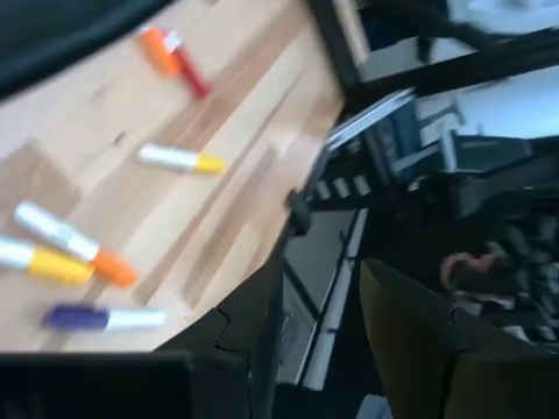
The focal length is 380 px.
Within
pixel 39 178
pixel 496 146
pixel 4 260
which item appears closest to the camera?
pixel 4 260

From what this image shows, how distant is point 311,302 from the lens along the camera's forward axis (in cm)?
224.4

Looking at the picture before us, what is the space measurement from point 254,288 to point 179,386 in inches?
1.92

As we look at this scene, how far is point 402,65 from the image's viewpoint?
62.2 cm

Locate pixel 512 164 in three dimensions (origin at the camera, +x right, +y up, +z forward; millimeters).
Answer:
(441, 85, 695)

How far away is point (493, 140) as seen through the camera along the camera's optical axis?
7.116 feet

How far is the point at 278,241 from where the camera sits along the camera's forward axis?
1.426ft

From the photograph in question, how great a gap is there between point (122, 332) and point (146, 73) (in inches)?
7.70

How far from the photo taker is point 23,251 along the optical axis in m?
0.209

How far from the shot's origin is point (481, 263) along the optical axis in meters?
0.469

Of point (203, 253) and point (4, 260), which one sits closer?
point (4, 260)

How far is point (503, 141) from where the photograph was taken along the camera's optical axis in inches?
84.06

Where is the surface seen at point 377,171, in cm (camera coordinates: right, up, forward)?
(18.4, 7.1, 70.1)

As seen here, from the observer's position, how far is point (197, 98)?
1.130ft

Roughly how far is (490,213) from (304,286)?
1603 millimetres

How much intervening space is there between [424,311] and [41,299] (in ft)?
0.751

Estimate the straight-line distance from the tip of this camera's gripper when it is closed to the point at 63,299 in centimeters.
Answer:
19.6

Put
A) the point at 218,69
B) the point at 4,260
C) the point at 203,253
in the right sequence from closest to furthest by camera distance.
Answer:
the point at 4,260 → the point at 203,253 → the point at 218,69

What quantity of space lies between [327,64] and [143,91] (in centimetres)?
37.0

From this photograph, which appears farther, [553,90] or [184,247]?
[553,90]

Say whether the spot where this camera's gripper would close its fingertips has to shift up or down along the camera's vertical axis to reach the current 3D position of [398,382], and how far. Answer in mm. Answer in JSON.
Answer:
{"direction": "down", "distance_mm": 17}

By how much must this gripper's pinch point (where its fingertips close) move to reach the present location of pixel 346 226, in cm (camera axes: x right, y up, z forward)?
(48.0, -10.4, 265.8)

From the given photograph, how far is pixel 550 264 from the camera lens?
45.2cm

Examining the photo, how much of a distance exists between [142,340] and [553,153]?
0.752 meters

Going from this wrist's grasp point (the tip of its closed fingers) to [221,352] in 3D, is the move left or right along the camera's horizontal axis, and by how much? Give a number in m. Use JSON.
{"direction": "left", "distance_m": 0.022}

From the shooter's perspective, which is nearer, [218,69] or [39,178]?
[39,178]

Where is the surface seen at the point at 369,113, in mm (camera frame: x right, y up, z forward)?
(138, 147, 572)
